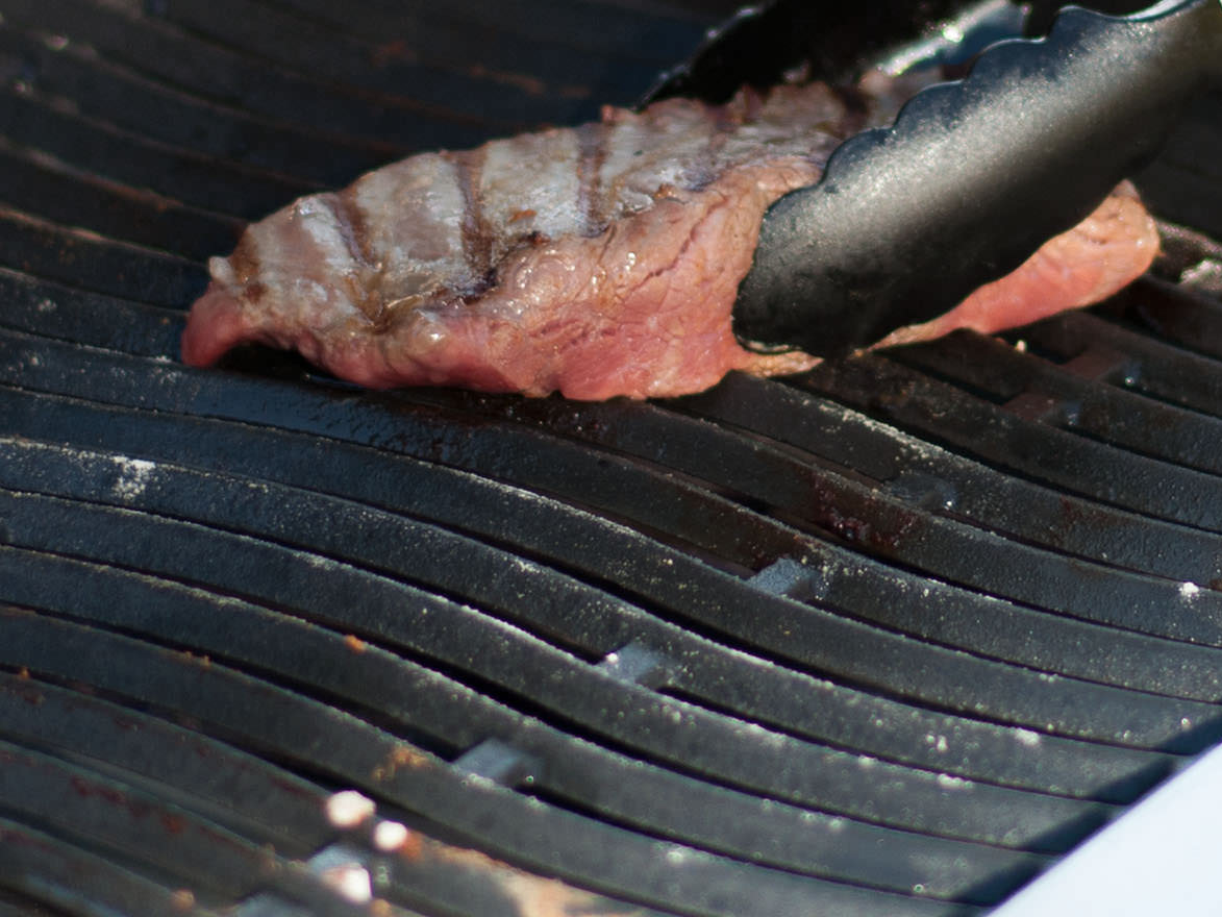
<question>The grilled steak at (593, 256) vs the point at (107, 29): is the first one farther from the camera? Return a boolean.</question>
<answer>False</answer>
<question>Give me the depth of the point at (205, 456). I need it in mm.</question>
<answer>578</answer>
<question>What distance is the point at (557, 229) from the camera at (mm)?</question>
<answer>603</answer>
<question>Would you say the point at (330, 539) sits under 230 mm away from the camera? Return a boolean.</question>
<answer>False</answer>
<question>How far does the point at (557, 229) sit from the grilled steak at (593, 256) (mm)?</question>
<answer>14</answer>
